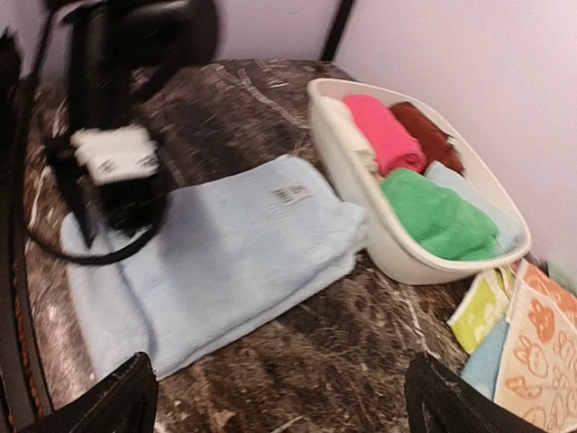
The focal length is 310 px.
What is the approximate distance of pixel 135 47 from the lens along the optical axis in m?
0.170

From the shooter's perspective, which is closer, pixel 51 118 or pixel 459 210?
pixel 459 210

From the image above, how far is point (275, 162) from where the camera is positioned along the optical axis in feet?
1.252

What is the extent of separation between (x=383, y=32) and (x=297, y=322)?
0.692 meters

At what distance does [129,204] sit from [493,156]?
627mm

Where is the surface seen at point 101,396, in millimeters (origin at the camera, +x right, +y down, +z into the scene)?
(-47, 47, 63)

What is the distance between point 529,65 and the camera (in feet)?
1.269

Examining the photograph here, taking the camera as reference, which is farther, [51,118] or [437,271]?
[51,118]

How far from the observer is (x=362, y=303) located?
0.982 feet

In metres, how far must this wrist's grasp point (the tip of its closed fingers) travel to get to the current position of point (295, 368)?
0.165

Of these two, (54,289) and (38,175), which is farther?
(38,175)

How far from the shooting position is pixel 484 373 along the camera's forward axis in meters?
0.254

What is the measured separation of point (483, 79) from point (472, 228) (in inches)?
15.69

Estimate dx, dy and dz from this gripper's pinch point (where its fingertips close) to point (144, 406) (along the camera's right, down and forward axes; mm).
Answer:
(-46, 11, -10)

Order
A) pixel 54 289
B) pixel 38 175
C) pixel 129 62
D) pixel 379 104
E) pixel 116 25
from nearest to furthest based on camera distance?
pixel 116 25 → pixel 129 62 → pixel 54 289 → pixel 38 175 → pixel 379 104

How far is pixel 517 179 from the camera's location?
1.553ft

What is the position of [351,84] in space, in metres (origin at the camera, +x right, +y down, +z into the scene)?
(0.118, -0.220, 0.472)

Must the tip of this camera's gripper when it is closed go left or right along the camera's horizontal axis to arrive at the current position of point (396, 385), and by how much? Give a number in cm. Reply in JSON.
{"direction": "right", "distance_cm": 10.8}

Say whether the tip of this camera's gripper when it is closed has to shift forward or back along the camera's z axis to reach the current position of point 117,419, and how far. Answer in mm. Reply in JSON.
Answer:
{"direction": "back", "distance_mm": 25}

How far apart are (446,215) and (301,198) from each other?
6.41 inches

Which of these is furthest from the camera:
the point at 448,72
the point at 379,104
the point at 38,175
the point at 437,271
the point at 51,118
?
the point at 448,72

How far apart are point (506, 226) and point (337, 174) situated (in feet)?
0.755

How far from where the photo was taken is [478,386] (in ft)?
0.798

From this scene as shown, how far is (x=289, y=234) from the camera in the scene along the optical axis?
30.9 cm

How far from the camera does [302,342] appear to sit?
10.11 inches

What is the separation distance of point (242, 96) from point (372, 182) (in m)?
0.316

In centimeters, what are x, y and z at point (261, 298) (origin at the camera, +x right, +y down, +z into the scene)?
(-1.6, 6.7, 25.2)
